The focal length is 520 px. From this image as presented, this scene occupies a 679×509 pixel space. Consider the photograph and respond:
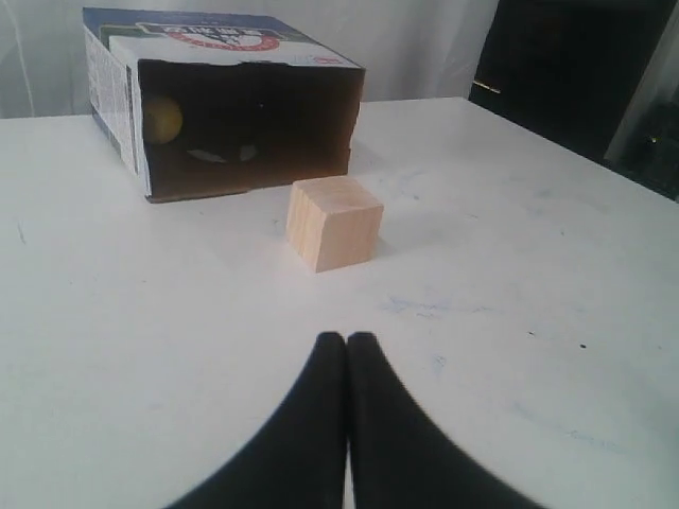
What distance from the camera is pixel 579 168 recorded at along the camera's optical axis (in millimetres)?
815

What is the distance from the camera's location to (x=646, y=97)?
6.897 feet

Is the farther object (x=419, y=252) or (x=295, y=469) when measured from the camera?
(x=419, y=252)

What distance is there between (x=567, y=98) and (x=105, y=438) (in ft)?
7.61

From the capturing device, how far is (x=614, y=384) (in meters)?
0.39

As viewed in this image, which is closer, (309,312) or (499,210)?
(309,312)

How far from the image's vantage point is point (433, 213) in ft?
1.94

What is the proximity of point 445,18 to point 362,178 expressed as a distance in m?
0.48

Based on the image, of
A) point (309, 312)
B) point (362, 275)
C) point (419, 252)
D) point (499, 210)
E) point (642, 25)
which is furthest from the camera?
point (642, 25)

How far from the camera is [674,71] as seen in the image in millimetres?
2076

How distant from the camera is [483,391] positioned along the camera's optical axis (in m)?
0.36

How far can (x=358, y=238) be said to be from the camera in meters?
0.45

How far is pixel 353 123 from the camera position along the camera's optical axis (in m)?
0.60

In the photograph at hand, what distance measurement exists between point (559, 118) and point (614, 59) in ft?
1.03

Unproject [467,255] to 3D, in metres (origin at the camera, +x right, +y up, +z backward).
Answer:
(0.129, -0.024, -0.520)

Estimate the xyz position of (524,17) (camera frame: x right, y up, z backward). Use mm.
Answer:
(813, 930, -2298)

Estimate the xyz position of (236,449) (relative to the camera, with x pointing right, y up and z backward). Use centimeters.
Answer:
(-5.6, -12.1, -29.1)

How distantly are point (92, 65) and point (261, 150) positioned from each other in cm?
21.0

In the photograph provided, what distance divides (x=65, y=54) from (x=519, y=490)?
695mm

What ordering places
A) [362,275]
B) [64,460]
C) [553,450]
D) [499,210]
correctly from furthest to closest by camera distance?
[499,210]
[362,275]
[553,450]
[64,460]

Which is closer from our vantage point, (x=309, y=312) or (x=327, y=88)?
(x=309, y=312)

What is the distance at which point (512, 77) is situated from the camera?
7.900 ft

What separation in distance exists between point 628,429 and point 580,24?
2125mm
